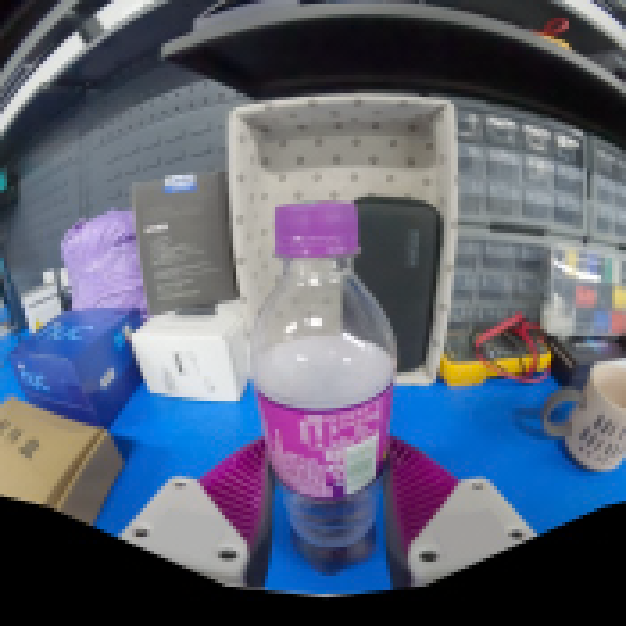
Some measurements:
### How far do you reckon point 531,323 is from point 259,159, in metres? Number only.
0.453

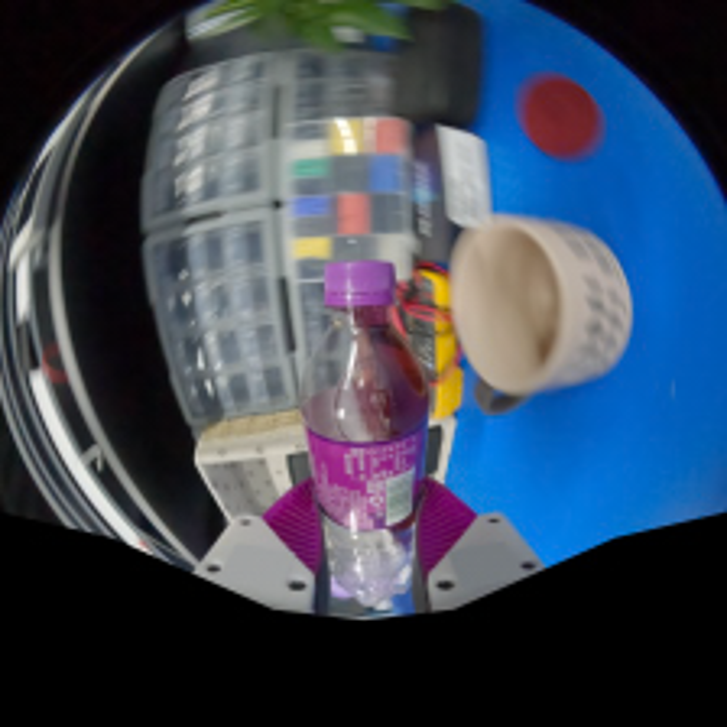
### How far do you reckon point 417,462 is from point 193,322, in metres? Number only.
0.327

